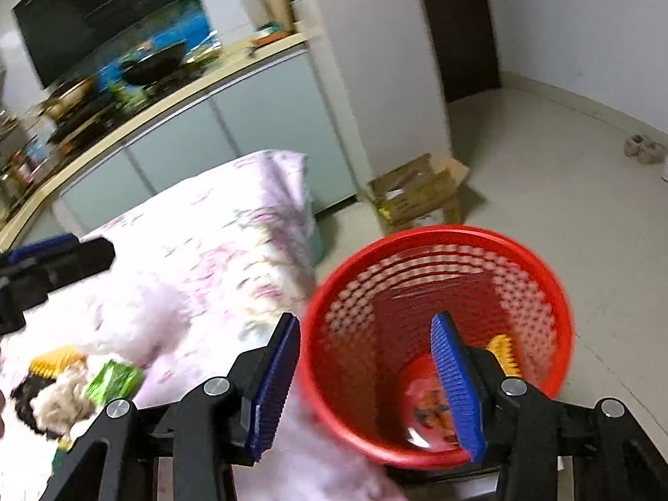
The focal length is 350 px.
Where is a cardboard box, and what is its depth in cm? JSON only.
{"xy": [417, 194], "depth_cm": 107.5}
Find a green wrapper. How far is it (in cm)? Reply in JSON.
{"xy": [118, 379], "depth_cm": 22.6}
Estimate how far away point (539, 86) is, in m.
1.86
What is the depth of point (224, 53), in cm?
137.4
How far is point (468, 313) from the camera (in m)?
0.35
